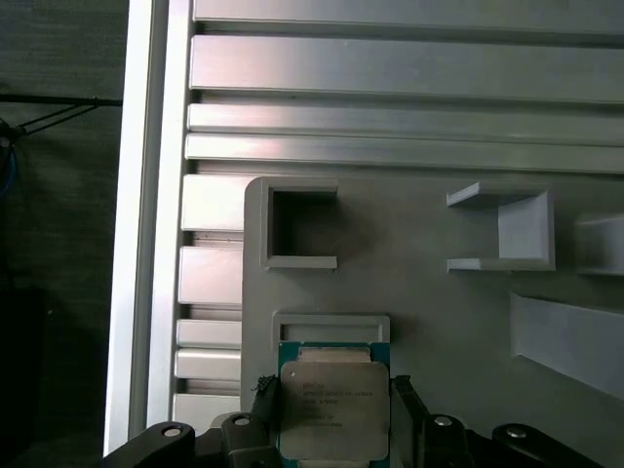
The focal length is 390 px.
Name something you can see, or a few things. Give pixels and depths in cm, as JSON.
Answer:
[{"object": "tray", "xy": [438, 321], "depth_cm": 20.2}, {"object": "cpu", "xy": [333, 415], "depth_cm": 14.9}]

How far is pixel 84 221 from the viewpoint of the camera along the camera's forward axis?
1.063 metres

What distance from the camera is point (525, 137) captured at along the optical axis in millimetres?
213

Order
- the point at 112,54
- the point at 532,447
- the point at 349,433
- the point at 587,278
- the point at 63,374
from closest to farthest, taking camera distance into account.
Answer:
the point at 532,447 → the point at 349,433 → the point at 587,278 → the point at 63,374 → the point at 112,54

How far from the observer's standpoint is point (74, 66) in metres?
1.103

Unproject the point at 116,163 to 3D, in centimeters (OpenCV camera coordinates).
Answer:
(-54.1, -20.9, 107.4)

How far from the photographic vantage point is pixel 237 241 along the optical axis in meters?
0.214

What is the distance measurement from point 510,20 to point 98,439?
48.94 inches

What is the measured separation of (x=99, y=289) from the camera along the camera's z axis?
1.046 m

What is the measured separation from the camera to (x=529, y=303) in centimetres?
18.9

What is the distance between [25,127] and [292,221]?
107.8 cm

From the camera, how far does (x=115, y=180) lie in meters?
1.072

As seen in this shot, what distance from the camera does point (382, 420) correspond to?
14.7cm

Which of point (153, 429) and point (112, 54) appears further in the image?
point (112, 54)

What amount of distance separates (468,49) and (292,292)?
0.548 ft

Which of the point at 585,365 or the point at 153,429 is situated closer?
the point at 153,429

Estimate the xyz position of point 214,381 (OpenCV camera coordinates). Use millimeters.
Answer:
(-52, 78, 209)

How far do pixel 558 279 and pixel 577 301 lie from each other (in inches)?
0.61
